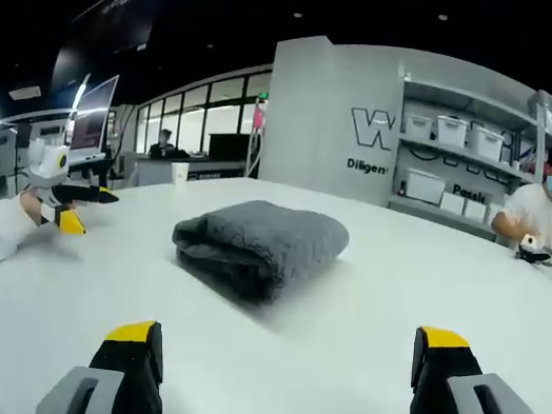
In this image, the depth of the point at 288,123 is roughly 2.74 m.
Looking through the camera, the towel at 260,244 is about 0.19 m away.
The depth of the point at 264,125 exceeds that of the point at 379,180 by 0.48 m.
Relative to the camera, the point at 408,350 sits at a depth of 0.15 m.
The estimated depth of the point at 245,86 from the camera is 3.68 m.
